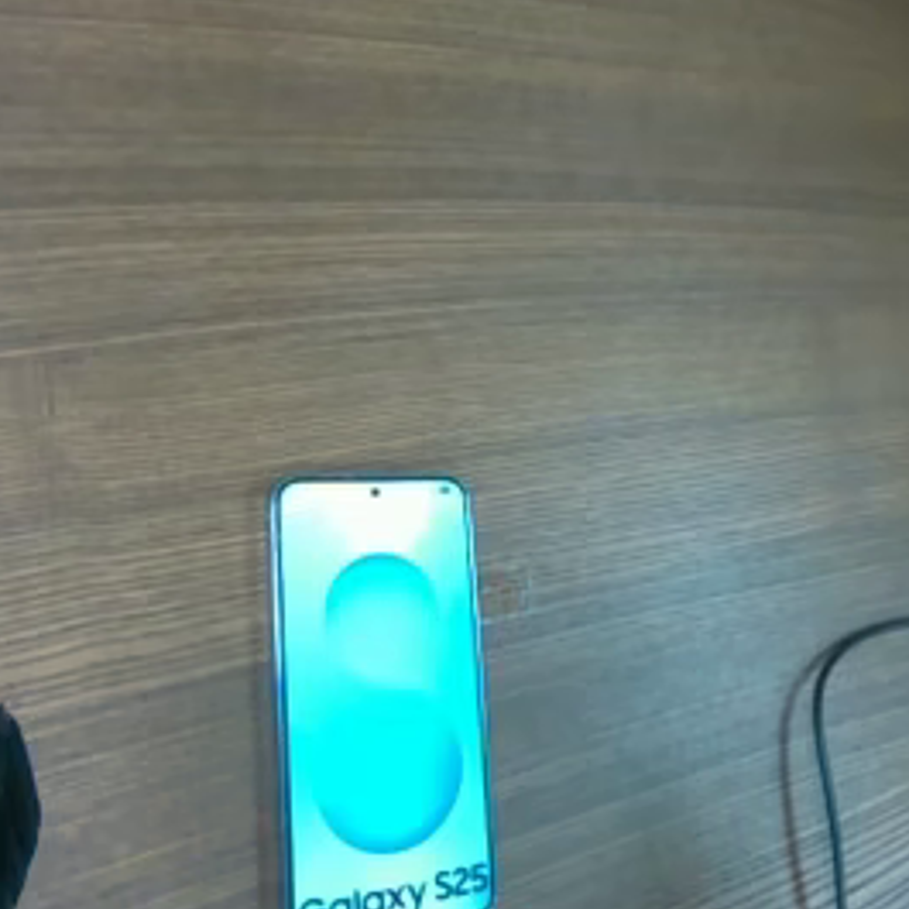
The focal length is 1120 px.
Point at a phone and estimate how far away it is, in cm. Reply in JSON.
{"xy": [375, 591], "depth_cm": 36.7}
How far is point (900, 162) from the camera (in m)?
0.589
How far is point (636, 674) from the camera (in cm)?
42.5
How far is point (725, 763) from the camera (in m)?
0.438
